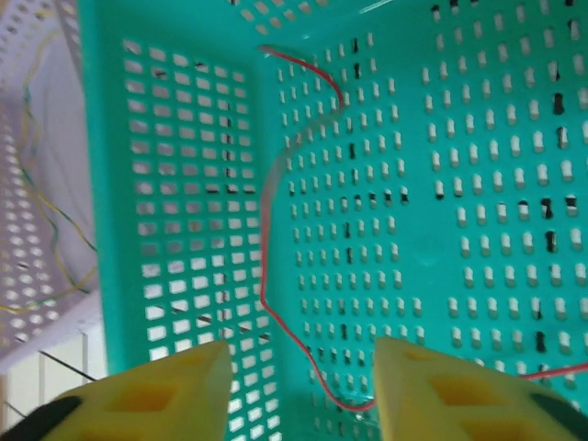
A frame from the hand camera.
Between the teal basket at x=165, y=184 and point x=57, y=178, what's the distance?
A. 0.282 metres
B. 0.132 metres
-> A
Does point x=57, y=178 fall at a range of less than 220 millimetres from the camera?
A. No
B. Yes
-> A
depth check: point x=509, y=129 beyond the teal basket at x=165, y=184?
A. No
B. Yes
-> A
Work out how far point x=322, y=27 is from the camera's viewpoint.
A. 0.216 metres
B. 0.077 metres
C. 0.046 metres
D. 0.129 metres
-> A
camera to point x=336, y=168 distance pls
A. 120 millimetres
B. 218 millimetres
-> B
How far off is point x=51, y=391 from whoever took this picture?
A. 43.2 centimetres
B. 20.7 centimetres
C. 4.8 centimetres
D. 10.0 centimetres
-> A
